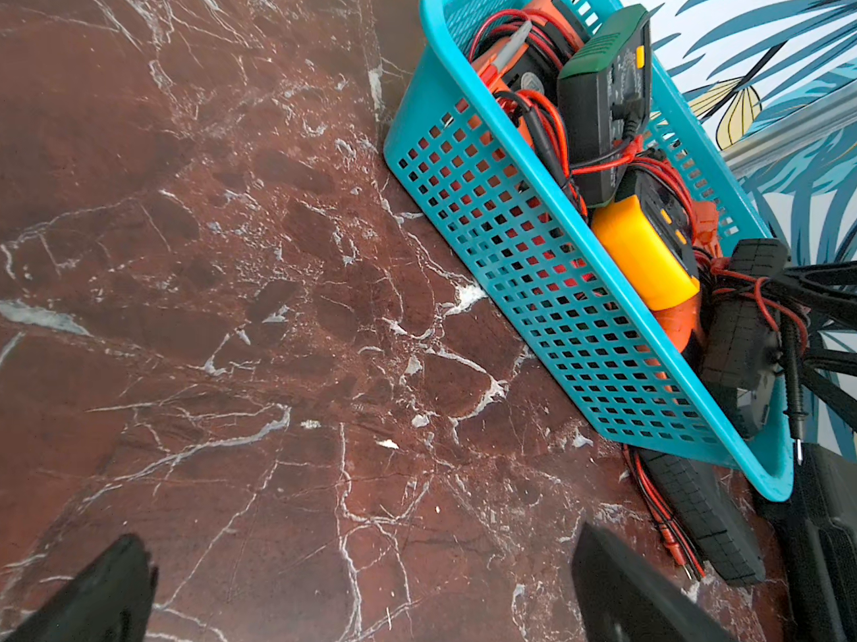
tool tip to the teal basket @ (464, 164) along axis (cm) = 20.7
pre-approach fingertip alignment for the teal basket (cm) = right: 6.0, up: 3.5
